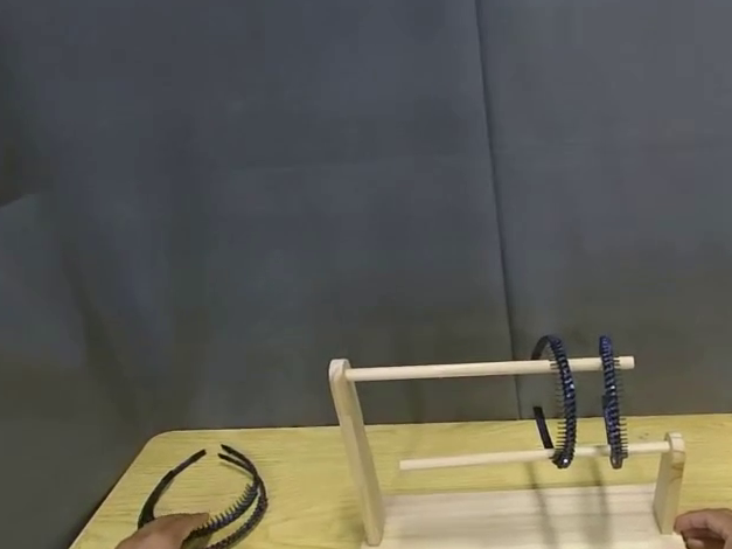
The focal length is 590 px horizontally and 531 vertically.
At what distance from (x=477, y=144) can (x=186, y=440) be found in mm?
578

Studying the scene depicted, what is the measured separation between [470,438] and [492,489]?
0.102 metres

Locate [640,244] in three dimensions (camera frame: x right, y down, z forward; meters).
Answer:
(0.284, -0.038, 0.574)

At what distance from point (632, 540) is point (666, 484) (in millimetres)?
84

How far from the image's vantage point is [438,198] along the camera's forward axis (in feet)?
1.971

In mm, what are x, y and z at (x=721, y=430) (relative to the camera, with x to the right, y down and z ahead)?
(437, 214, 643)

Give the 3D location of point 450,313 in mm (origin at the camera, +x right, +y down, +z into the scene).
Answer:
(96, 48, 670)

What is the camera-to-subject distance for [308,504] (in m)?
0.686

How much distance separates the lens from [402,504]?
25.34 inches

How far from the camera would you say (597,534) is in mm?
552

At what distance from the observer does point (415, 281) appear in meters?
0.660

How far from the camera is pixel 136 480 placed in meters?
0.778

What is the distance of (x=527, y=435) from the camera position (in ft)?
2.363

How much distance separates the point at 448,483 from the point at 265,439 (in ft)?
0.885

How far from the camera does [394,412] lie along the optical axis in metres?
0.773

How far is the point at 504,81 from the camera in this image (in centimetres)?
52.6
